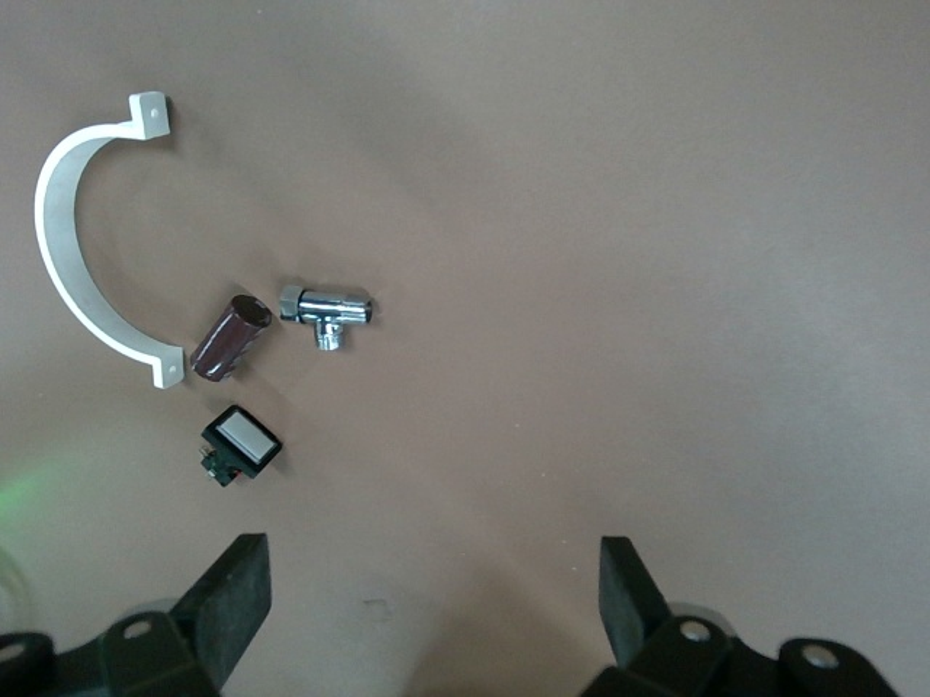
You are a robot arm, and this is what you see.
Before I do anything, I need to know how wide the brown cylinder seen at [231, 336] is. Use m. Around 0.025 m.
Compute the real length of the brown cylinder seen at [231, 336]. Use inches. Around 2.7 in.
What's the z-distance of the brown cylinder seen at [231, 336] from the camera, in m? Around 0.377 m.
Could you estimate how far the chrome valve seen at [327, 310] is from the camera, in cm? Around 36.2 cm.
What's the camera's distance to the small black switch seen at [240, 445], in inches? Around 16.0 in.
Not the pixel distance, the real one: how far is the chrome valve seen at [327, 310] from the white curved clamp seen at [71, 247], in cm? Around 20.2 cm.
